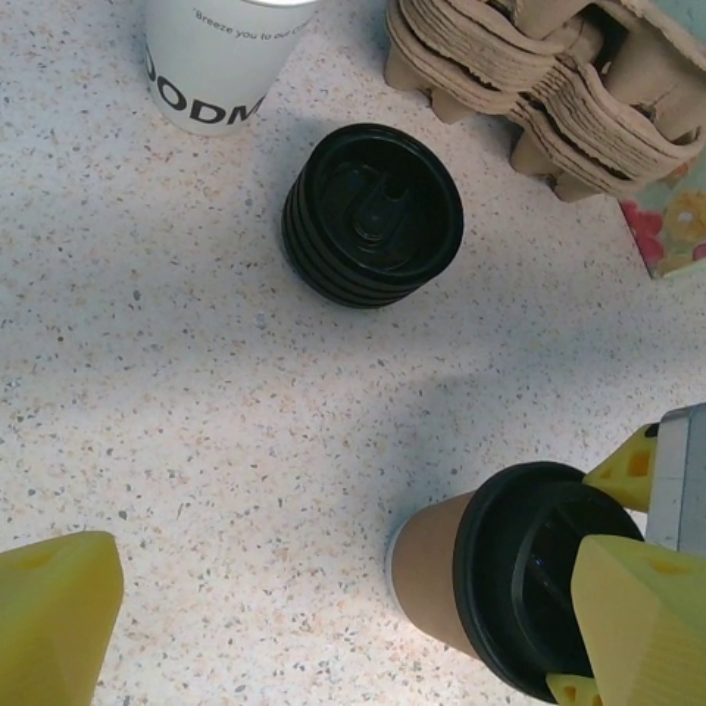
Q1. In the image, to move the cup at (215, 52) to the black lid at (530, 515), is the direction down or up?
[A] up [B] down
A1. B

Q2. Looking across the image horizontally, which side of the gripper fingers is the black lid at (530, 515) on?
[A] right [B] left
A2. A

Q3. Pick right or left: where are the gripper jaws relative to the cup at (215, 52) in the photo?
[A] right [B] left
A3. A

